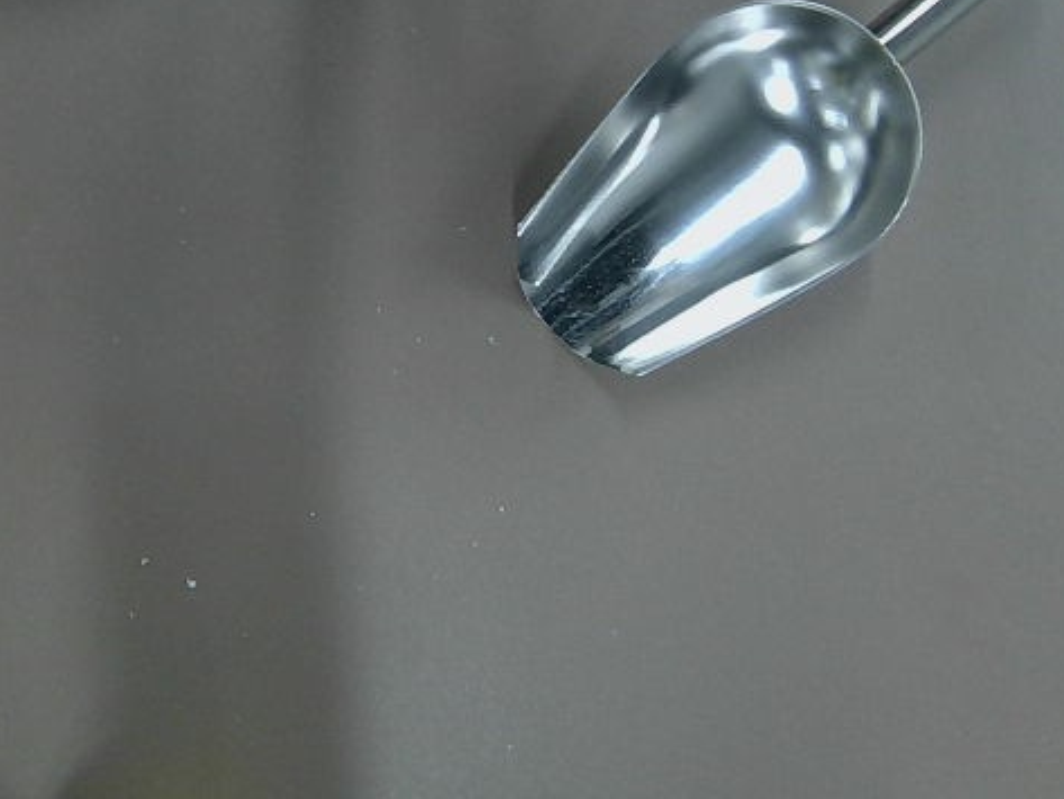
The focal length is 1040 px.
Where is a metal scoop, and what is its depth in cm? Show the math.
Location: (754, 163)
Edges: (772, 1), (899, 213)
Apparent size = √((899 − 772)² + (213 − 1)²) = 247 px
True size ≈ 8.5 cm
Distance = focal length × true size / apparent size = 1040 × 8.5 / 247 = 35.8 cm
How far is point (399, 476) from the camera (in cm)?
38.8
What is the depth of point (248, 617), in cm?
38.6
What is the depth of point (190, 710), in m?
0.384
